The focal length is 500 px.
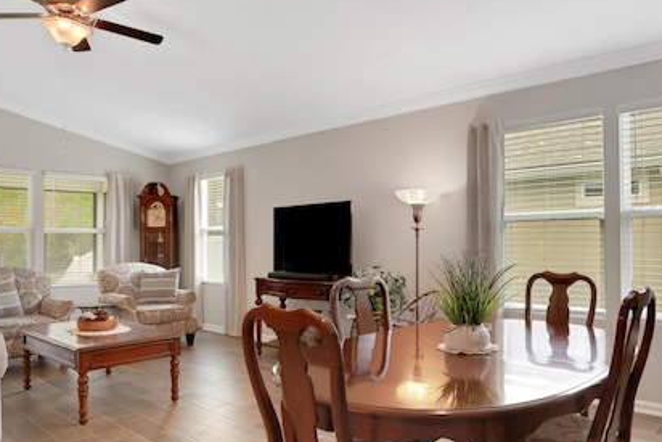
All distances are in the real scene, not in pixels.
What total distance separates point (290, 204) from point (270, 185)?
0.43 metres

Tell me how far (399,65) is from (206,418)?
119 inches

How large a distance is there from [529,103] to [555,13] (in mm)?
951

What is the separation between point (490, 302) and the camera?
1.97 meters

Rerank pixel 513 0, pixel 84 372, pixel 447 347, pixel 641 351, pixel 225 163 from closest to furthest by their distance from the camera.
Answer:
pixel 641 351 < pixel 447 347 < pixel 513 0 < pixel 84 372 < pixel 225 163

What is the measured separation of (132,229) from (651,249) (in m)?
6.53

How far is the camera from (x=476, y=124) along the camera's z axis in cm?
408

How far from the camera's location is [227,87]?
510cm

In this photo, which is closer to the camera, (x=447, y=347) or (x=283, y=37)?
(x=447, y=347)

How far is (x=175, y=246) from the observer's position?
7573mm

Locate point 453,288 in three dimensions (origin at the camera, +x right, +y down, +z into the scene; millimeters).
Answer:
(503, 274, 1984)

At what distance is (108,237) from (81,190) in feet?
2.29

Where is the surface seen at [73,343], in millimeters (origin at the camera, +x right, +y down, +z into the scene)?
(-1782, 863, 3723)

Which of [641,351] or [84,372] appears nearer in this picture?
[641,351]

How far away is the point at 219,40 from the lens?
13.7 feet

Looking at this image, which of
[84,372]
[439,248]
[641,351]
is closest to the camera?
[641,351]

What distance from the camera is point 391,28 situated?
355cm

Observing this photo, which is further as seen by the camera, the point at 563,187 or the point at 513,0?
the point at 563,187

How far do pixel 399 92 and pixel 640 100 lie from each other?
2.00m

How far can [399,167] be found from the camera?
15.7 ft

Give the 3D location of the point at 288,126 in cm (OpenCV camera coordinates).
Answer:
(-46, -107, 588)

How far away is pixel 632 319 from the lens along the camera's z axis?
1520 mm

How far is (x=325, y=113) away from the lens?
5364mm
